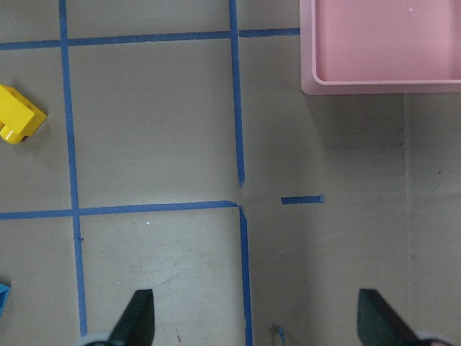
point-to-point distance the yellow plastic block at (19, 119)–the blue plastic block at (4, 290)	244 mm.
